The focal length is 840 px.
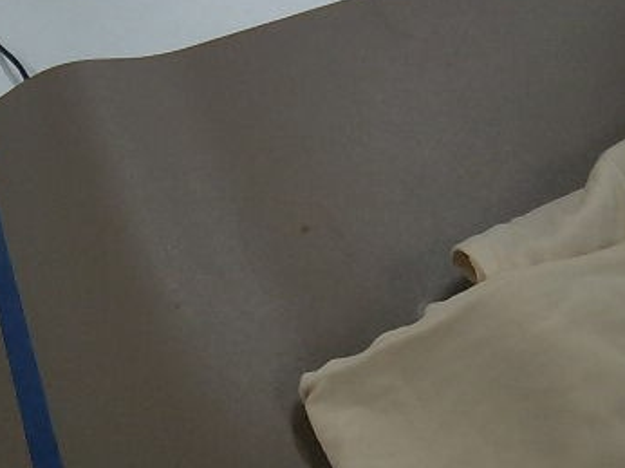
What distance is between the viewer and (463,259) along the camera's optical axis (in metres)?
0.310

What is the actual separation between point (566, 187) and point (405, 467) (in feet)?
0.454

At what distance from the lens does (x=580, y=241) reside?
31.1 centimetres

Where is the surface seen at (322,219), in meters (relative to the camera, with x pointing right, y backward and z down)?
(0.004, -0.339, -0.006)

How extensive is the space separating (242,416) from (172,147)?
128 mm

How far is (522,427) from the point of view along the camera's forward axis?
0.284 m

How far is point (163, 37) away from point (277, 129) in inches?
8.72

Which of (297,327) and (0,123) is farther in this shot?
(0,123)

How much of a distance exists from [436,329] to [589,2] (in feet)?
0.663

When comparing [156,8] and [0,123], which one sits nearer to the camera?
[0,123]

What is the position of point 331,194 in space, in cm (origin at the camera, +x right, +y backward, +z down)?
(0.7, -34.6, -1.6)

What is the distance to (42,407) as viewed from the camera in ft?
0.947

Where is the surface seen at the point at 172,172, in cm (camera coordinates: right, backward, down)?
(-5.9, -35.1, -2.6)

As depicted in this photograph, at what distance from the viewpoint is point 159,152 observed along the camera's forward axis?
357 millimetres

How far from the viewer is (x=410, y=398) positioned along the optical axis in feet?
0.964

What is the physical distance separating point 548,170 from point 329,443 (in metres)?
0.150

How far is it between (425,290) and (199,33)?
302 mm

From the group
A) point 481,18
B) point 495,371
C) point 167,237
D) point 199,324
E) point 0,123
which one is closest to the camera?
point 495,371

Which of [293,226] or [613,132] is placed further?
[613,132]

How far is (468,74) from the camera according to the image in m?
0.385

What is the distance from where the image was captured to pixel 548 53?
0.392 metres

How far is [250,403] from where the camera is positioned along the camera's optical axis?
11.51 inches

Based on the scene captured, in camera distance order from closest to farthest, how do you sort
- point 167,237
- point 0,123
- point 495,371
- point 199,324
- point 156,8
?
1. point 495,371
2. point 199,324
3. point 167,237
4. point 0,123
5. point 156,8
